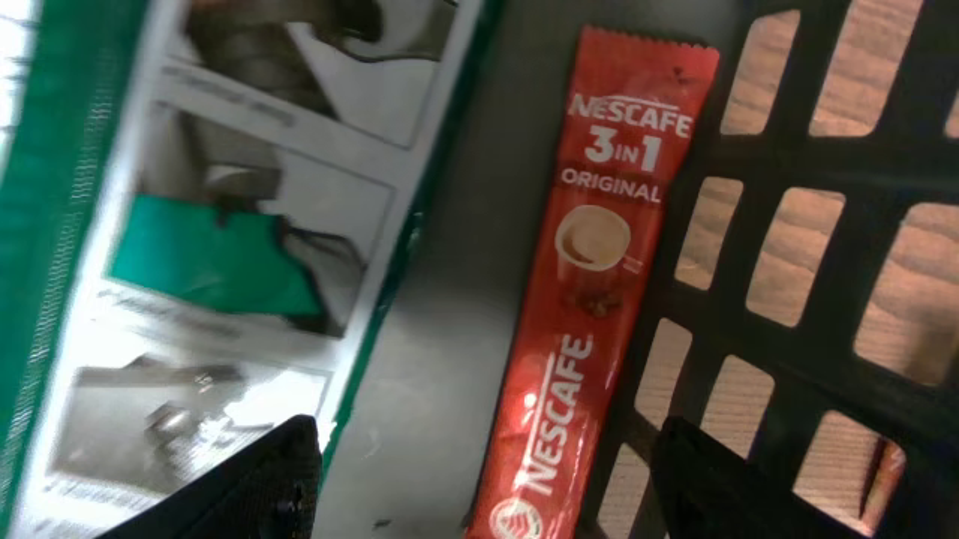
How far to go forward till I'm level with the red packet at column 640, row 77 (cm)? 5.5 cm.
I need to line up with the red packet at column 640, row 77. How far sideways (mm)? Right: 39 mm.
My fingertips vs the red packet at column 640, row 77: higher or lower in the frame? Lower.
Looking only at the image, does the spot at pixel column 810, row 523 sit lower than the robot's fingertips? Yes.
